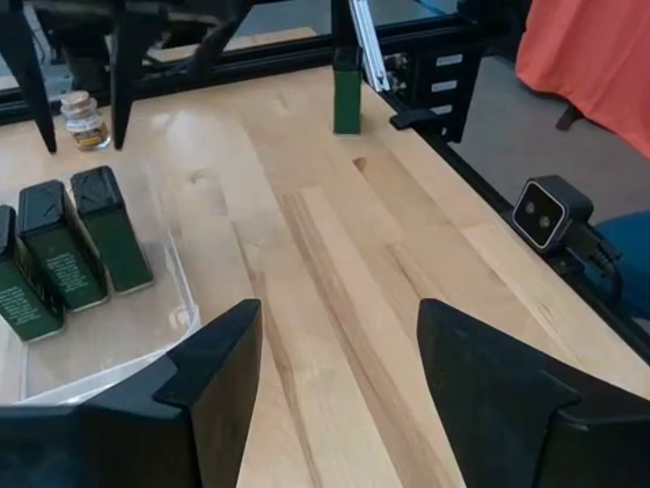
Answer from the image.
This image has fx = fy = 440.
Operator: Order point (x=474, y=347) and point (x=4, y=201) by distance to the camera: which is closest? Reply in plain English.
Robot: Point (x=474, y=347), by the look of it.
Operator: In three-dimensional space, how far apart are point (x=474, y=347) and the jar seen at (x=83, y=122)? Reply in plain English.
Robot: ~52.9 centimetres
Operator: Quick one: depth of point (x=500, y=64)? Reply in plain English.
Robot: Roughly 273.5 centimetres.
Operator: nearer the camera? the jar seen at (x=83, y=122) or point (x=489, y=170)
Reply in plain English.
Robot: The jar seen at (x=83, y=122) sits closer.
